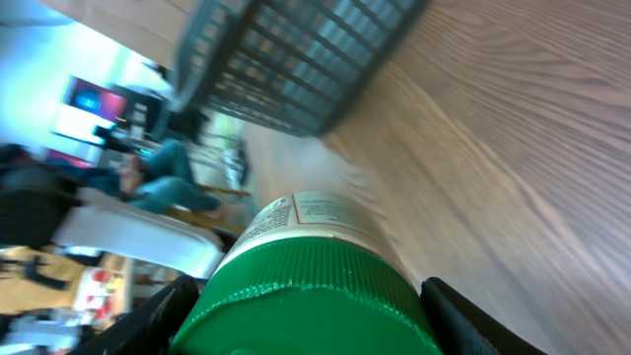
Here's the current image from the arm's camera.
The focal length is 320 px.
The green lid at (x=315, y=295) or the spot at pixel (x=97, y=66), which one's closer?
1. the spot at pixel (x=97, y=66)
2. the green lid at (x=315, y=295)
2. the green lid at (x=315, y=295)
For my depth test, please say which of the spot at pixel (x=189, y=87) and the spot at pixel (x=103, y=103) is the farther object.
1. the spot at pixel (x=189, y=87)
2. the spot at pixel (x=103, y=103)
2. the spot at pixel (x=103, y=103)
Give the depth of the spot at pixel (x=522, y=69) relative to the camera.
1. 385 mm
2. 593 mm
1. 385 mm
